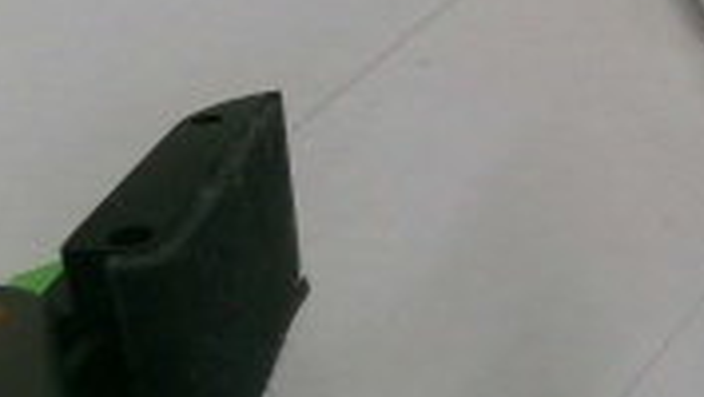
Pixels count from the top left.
Euclidean distance the point at (391, 89) to the point at (483, 379) (cm) ... 7.3
the point at (483, 379) camera depth (cm) ... 16.6
depth reading for the point at (304, 351) (cm) ... 17.1
the point at (304, 351) distance from the point at (9, 9) (cm) ... 11.3
